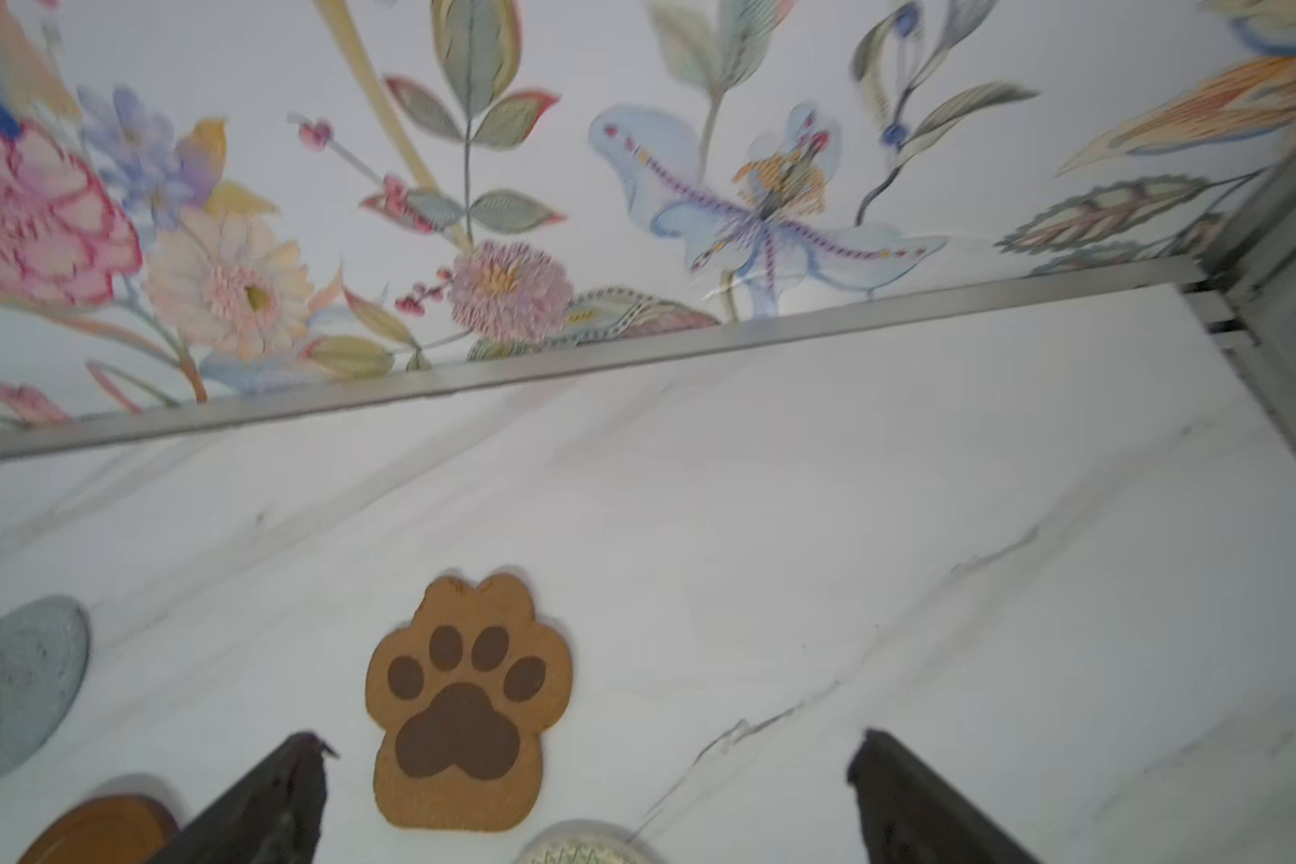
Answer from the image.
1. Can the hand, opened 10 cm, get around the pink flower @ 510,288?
yep
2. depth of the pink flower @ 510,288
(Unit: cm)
roughly 38.4 cm
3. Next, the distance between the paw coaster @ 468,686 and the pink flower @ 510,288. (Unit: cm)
roughly 24.7 cm
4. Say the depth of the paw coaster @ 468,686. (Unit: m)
roughly 0.294 m
